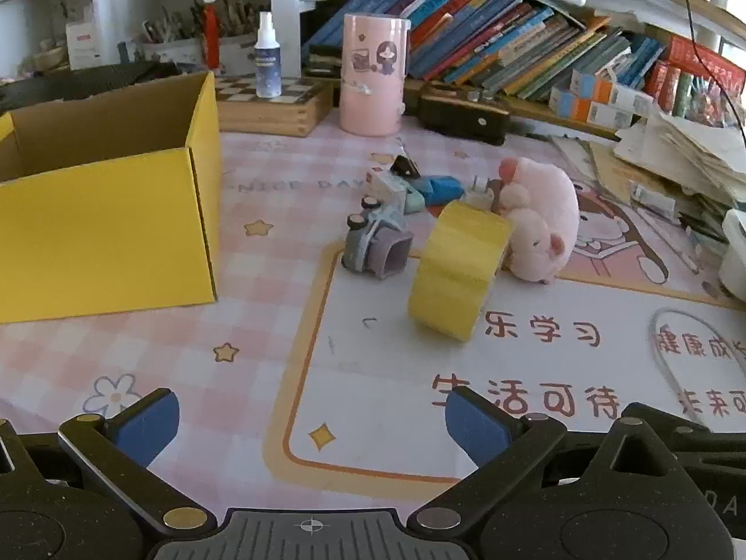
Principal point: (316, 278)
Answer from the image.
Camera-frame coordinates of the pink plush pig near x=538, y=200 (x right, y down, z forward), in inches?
(6.9, -2.7, 12.0)
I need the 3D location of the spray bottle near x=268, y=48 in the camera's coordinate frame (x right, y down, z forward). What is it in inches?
(-2.3, -12.0, 19.3)
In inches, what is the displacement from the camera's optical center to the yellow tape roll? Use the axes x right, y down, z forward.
(3.4, -0.9, 9.1)
